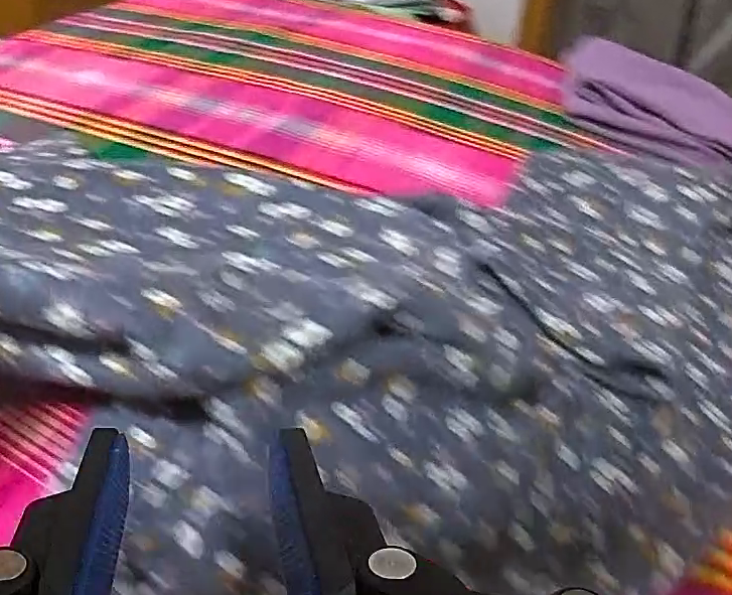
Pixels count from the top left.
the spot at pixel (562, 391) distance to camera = 22.1 cm
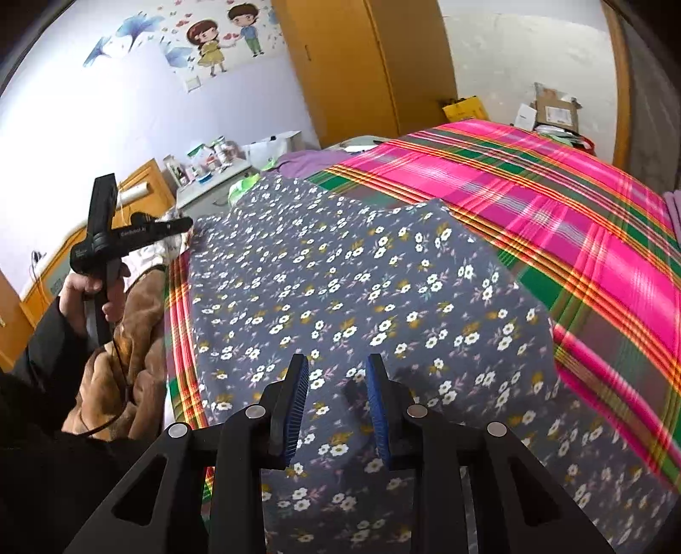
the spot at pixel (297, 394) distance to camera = 9.3 cm
